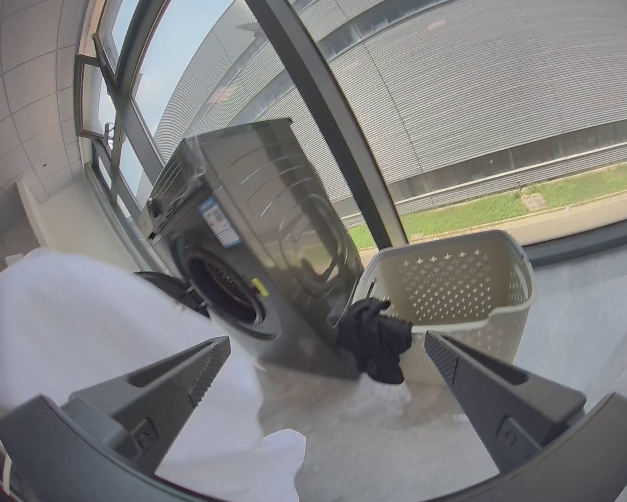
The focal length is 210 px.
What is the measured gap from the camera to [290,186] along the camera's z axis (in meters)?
0.56

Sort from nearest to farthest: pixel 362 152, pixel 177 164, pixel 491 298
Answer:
1. pixel 177 164
2. pixel 491 298
3. pixel 362 152

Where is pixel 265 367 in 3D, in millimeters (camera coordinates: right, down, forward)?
(-235, 565, 938)

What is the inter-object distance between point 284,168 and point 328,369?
0.67 meters

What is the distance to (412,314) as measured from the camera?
66.1cm

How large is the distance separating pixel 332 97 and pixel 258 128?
0.933 ft

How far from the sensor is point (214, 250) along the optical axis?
0.49m

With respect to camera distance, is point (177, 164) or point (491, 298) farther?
point (491, 298)

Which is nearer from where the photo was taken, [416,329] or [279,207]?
[416,329]

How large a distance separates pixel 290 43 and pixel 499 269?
90.1 cm

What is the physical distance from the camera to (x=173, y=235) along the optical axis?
556 mm

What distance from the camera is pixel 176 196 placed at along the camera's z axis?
41.1 cm

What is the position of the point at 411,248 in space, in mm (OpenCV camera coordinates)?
(274, -5, 544)

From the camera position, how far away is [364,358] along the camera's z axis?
44.0 cm

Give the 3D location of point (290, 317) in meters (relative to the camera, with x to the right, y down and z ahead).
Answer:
(-0.058, 0.169, 0.524)

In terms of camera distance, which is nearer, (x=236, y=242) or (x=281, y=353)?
(x=236, y=242)

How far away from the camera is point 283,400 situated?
0.74m

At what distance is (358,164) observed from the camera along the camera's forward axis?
2.013ft

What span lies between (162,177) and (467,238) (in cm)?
78.1

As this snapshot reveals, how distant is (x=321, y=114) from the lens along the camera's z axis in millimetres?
553

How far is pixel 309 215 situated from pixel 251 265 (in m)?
0.24

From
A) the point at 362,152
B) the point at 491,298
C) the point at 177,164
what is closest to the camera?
the point at 177,164

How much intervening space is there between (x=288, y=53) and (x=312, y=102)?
0.19 meters
